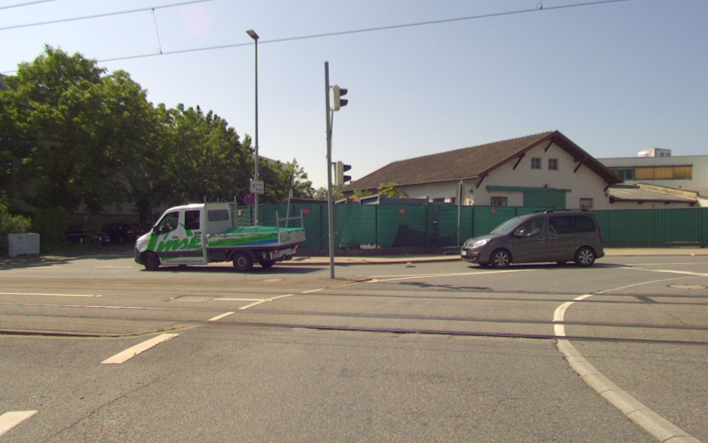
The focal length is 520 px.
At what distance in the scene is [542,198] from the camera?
1481 inches

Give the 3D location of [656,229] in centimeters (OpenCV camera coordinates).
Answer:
(1447, 37, 2579)

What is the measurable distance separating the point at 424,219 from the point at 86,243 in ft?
68.2

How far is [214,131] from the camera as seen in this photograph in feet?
152

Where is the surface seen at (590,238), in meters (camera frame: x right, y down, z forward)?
(7.48, 0.52, 16.95)

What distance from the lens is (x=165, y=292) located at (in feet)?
38.4

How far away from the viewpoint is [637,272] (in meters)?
15.1

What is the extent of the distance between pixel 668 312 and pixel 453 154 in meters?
38.4

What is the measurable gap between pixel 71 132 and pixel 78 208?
558 cm

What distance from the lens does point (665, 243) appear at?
1010 inches

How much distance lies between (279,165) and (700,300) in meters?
58.5

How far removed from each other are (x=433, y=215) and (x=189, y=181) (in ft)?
70.2

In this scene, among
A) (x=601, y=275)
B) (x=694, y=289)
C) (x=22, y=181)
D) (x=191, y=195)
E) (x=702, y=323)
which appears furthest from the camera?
(x=191, y=195)

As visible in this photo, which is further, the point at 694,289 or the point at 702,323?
the point at 694,289

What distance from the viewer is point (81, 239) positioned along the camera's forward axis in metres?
30.2

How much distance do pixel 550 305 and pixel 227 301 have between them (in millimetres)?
5879

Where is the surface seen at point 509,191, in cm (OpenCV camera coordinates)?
(1052, -198, 3607)

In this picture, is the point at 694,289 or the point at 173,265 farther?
the point at 173,265

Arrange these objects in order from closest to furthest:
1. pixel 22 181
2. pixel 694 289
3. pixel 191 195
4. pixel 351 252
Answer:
pixel 694 289, pixel 351 252, pixel 22 181, pixel 191 195

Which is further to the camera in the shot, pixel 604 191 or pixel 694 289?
pixel 604 191

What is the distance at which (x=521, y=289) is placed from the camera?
11.5 metres

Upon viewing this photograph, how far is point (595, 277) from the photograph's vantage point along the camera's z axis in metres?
14.2

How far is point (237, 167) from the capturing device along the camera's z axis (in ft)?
154
